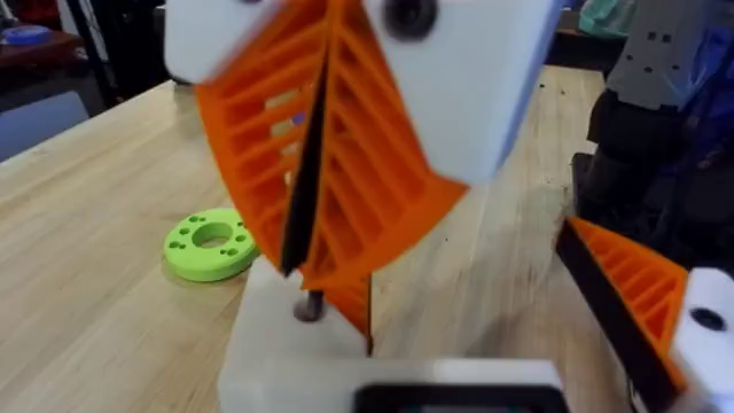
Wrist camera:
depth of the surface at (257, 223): 14 cm
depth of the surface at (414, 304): 36 cm
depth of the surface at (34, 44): 125 cm
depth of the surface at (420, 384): 10 cm
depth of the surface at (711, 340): 16 cm
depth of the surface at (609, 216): 44 cm
